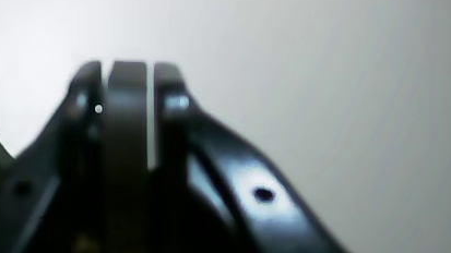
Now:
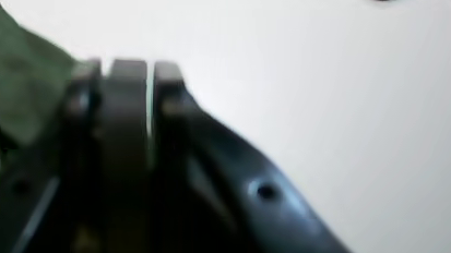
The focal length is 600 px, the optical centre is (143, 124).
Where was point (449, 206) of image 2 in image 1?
[227, 77]
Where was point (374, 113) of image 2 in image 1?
out of view
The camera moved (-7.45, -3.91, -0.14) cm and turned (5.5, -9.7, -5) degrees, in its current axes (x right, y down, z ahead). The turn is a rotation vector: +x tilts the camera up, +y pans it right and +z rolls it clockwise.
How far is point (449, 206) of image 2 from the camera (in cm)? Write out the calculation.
In image 1: (227, 77)
Lens distortion: small
Without the rotation = (227, 77) rotated by (-5.5, 9.7, 5) degrees = (335, 146)
Shift in x = 335 - 449 = -114 px
Pixels from centre = 335 - 143 = 192 px
Depth = (focal length * move right - pixels from centre * move ahead) / shift = (600 * (-7.45) - 192 * (-0.14)) / (-114) = (-4470 - (-26.88)) / (-114) = -4443.12 / (-114) = 39.0 cm
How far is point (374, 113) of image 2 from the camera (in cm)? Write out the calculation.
In image 1: out of view, so can't triangulate
Depth: about 42.4 cm
